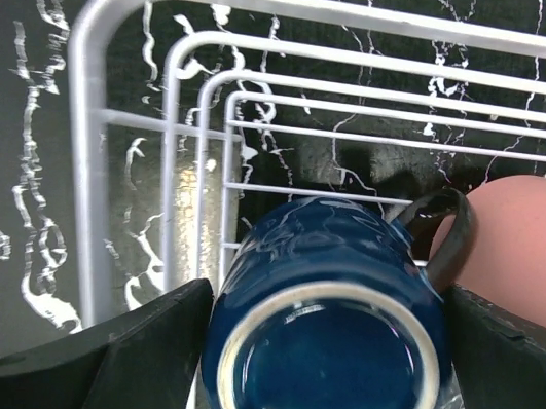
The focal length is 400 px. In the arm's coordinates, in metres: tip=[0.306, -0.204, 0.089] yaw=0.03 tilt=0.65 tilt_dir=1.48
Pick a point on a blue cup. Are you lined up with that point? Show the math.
Blue cup: at (325, 361)
Spot straight below the gripper: (325, 291)
Gap right in the picture ≈ -0.002 m
Gap up in the picture ≈ -0.010 m
Picture right, in the arm's axes = (cos(yaw), sin(yaw)) = (cos(0.03), sin(0.03)) = (1.000, 0.030)
Picture up, in the arm's axes = (-sin(yaw), cos(yaw)) = (-0.030, 1.000)
Move = gap right * picture right + gap up * picture up = -0.002 * (1.000, 0.030) + (-0.010) * (-0.030, 1.000) = (-0.002, -0.010) m
Goal = tip + move = (0.306, -0.204) + (-0.002, -0.010) = (0.304, -0.214) m
Distance to move = sqrt((-0.002)^2 + (-0.010)^2) = 0.010 m
Lined up (within 0.02 m)? 0.010 < 0.02, so yes
